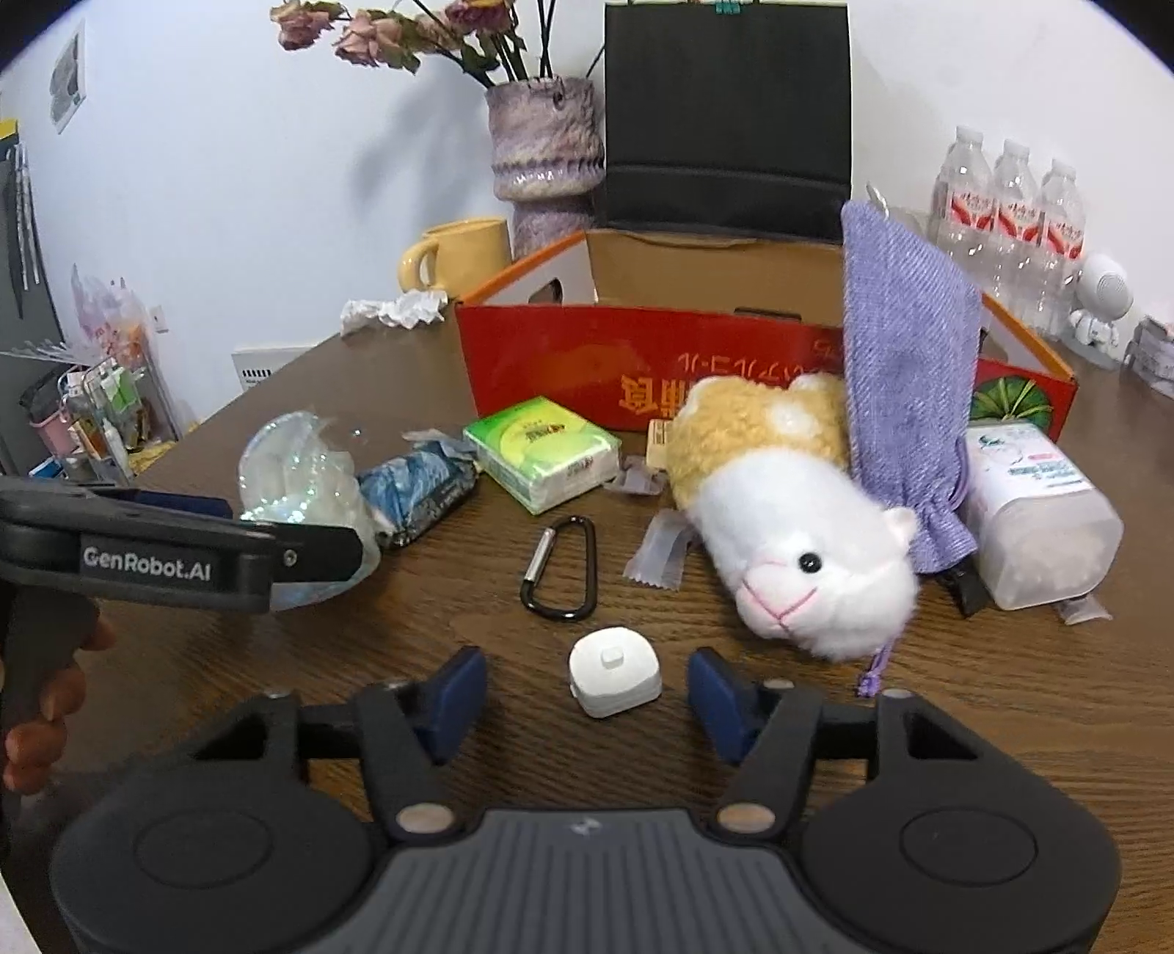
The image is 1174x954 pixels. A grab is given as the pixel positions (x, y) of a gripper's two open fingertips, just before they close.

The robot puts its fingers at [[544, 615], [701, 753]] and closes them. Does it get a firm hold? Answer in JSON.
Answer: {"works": true}

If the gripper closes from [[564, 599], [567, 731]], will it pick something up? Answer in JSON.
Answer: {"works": false, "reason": "slips"}

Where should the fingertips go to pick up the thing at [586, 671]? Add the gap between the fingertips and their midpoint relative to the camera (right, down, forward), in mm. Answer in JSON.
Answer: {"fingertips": [[539, 684], [691, 674]], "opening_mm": 49, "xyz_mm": [8, 48, 169]}

